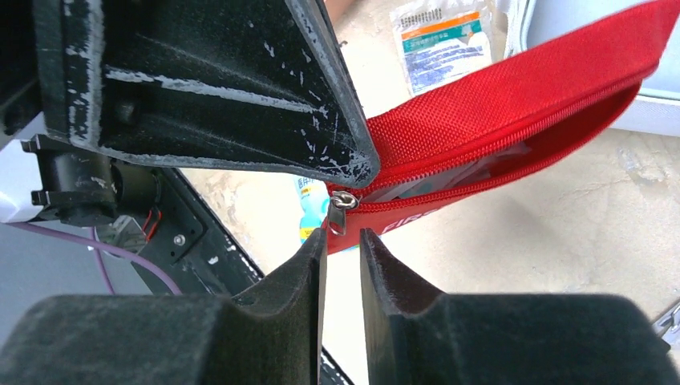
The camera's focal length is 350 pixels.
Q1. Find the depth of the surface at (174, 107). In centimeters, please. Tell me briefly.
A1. 9.0 cm.

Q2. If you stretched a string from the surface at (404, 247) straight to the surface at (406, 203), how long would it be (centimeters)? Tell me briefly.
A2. Around 24.6 cm, point to point.

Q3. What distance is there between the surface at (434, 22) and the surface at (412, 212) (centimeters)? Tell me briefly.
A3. roughly 29.3 cm

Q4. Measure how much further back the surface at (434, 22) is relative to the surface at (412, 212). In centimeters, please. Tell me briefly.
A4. About 21.3 cm.

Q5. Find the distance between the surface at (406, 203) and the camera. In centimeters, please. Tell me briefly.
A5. Roughly 13.5 cm from the viewpoint.

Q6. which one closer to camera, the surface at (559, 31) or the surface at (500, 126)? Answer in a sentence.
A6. I'd say the surface at (500, 126).

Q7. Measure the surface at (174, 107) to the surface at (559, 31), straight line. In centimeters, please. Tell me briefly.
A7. Roughly 37.6 cm in a straight line.

